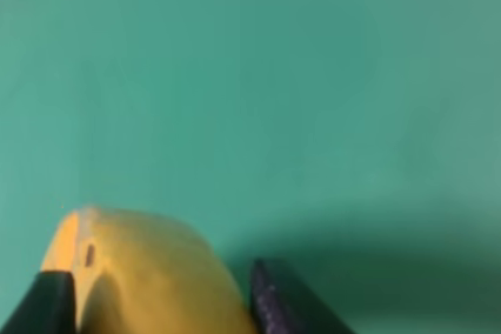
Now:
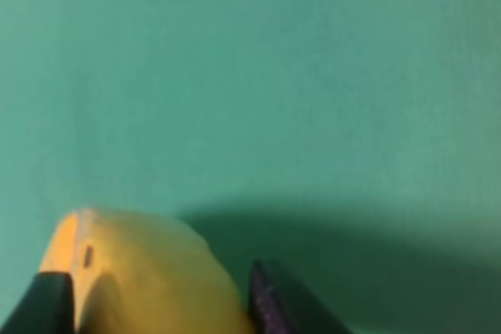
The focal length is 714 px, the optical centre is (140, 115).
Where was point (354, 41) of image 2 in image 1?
[314, 168]
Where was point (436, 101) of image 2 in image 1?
[375, 209]
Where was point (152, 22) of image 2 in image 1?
[158, 155]
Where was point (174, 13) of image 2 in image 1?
[176, 148]
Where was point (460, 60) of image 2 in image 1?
[388, 180]
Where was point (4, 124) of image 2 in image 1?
[20, 241]
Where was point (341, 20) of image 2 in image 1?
[304, 153]
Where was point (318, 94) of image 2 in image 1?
[289, 207]
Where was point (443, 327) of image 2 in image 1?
on the gripper
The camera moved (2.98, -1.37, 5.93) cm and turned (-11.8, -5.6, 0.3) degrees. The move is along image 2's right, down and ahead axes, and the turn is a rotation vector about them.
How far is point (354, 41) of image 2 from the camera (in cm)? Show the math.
In image 1: (314, 168)
Lens distortion: small
Without the rotation = (314, 168) rotated by (11.8, 5.6, -0.3) degrees = (391, 18)
Shift in x = 391 - 354 = 37 px
Pixels from centre = 391 - 140 = 251 px
Depth = (focal length * move right - pixels from centre * move ahead) / shift = (714 * 2.98 - 251 * 5.93) / 37 = (2127.72 - 1488.43) / 37 = 639.29 / 37 = 17.3 cm
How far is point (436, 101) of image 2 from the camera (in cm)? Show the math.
In image 1: (375, 209)
Lens distortion: small
Without the rotation = (375, 209) rotated by (11.8, 5.6, -0.3) degrees = (454, 60)
Shift in y = 60 - 101 = -41 px
Pixels from centre = 60 - 115 = -55 px
Depth = (focal length * move down - pixels from centre * move ahead) / shift = (714 * (-1.37) - (-55) * 5.93) / (-41) = (-978.18 - (-326.15)) / (-41) = -652.03 / (-41) = 15.9 cm
